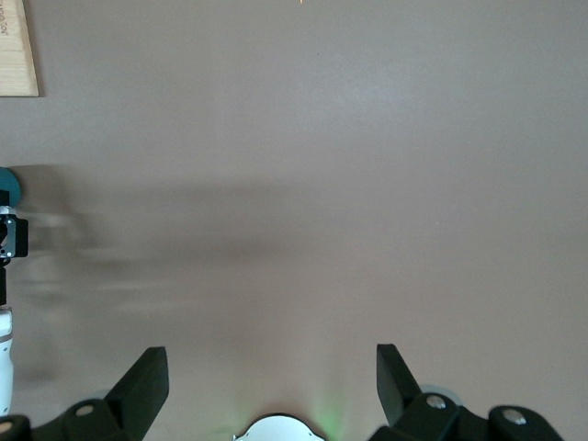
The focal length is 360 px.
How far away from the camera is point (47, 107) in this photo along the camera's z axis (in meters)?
0.56

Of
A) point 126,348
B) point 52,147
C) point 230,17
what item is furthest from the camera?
point 126,348

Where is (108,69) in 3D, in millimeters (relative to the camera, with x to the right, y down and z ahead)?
(-290, -236, 545)

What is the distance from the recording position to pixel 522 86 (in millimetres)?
545

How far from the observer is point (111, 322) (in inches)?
25.76

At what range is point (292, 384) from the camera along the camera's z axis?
0.68m

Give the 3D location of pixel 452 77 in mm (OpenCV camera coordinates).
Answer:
(240, -222, 543)

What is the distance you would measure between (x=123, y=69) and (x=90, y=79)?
5.6 cm

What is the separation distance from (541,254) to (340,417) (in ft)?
1.59

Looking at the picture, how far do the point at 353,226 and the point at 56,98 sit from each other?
0.52 m

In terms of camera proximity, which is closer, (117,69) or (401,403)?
(401,403)

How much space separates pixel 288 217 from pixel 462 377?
0.46 m

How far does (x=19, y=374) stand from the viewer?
685 mm

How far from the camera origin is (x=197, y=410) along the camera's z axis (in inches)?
27.62

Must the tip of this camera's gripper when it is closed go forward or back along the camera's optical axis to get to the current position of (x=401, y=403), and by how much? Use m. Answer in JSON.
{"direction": "back", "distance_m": 0.050}

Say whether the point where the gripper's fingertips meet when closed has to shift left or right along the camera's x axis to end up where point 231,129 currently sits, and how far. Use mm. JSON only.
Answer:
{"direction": "left", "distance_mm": 93}

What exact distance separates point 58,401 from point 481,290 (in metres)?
0.84

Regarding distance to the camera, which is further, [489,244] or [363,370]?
[363,370]

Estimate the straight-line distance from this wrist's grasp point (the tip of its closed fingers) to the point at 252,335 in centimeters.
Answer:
52.2

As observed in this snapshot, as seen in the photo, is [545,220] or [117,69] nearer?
[117,69]

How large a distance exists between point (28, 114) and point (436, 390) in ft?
2.85

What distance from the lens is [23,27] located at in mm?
525

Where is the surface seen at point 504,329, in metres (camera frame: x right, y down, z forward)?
(0.385, 0.198, 0.651)

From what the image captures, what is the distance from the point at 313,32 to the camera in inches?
20.83

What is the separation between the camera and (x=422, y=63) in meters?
0.54

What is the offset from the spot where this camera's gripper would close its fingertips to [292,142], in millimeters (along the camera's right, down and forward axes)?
(5, -186, 406)

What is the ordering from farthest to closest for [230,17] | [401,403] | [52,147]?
[52,147], [230,17], [401,403]
